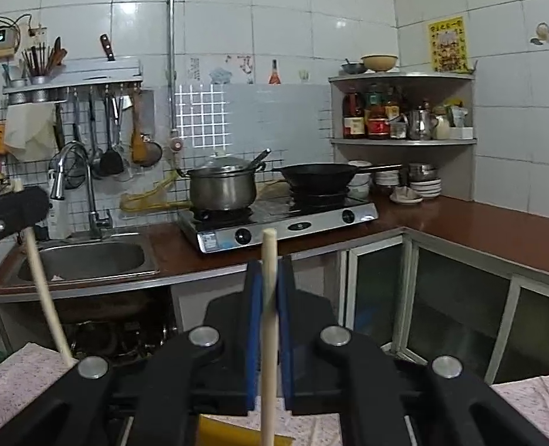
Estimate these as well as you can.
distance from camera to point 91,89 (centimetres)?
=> 122.5cm from the camera.
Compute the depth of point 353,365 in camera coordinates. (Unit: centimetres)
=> The camera is 7.4cm from point 353,365.
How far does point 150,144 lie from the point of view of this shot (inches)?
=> It's 55.3in away.
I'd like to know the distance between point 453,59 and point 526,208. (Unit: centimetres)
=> Looks like 85.9cm.
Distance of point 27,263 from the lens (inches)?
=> 41.5in from the camera.
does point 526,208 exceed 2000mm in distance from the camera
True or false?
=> False
